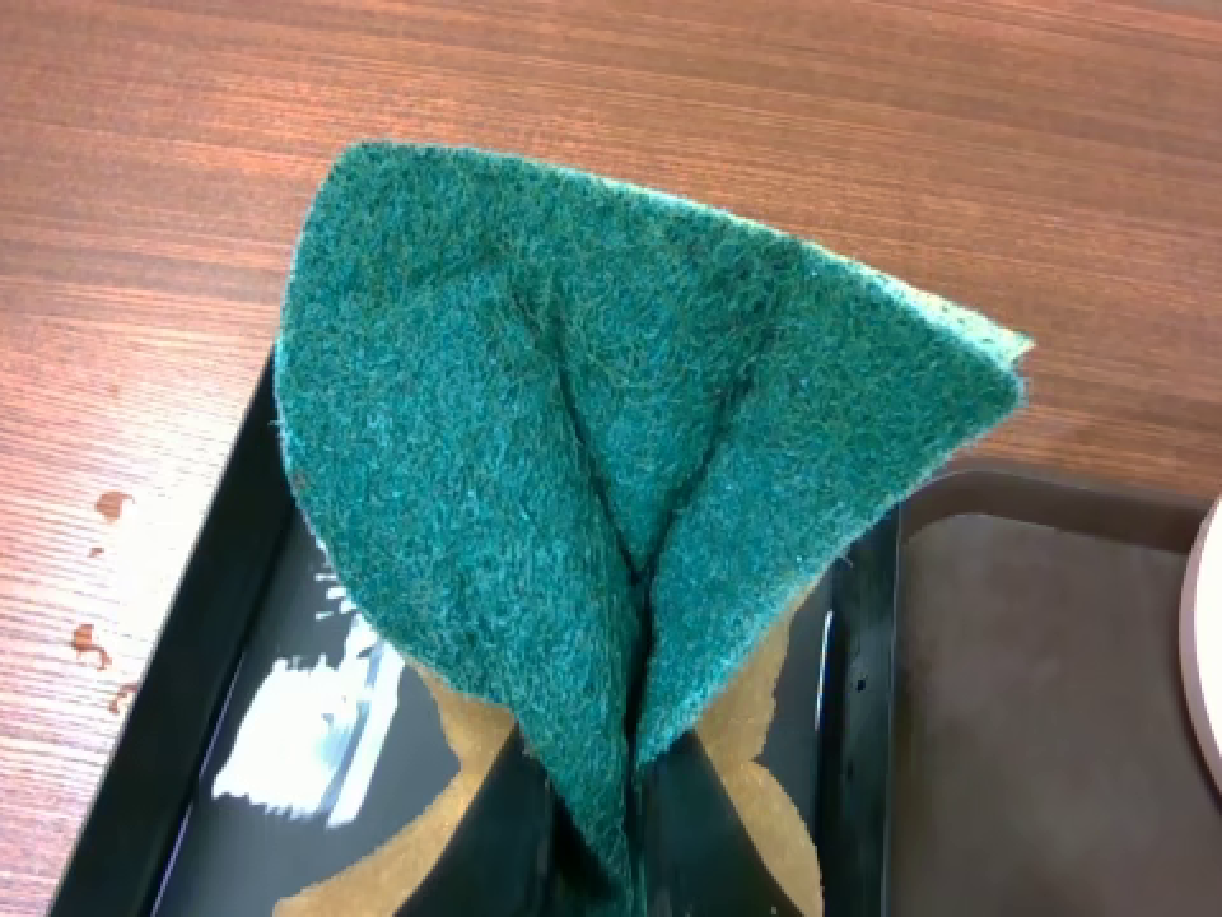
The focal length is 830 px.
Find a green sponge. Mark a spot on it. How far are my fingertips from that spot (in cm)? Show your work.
Where the fingertips would meet: at (597, 752), depth ≈ 9.5 cm
Green sponge: at (619, 398), depth ≈ 8.0 cm
Forward = object depth − fingertip depth = 8.0 − 9.5 = -1.5 cm
Right of the fingertips ≈ 0.2 cm
Down from the fingertips ≈ -4.0 cm
Total distance = √(forward² + right² + down²) = √((-1.5)² + 0.2² + (-4.0)²) = 4.3 cm
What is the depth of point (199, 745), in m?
0.228
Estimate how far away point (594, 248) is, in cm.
7.6
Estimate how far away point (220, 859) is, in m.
0.220
